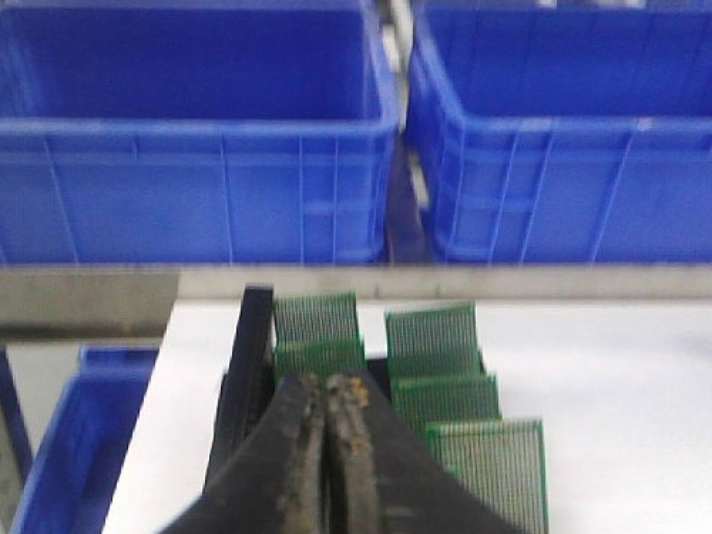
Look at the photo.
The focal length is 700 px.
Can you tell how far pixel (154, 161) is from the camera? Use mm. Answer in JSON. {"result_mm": 556}
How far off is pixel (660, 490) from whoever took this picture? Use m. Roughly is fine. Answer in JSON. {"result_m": 0.47}
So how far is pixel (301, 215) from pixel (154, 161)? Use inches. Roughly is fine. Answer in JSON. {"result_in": 5}
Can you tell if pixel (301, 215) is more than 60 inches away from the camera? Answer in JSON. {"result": false}
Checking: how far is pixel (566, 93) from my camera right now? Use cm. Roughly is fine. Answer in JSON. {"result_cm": 87}
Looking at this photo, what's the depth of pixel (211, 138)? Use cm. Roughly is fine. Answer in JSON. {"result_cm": 54}
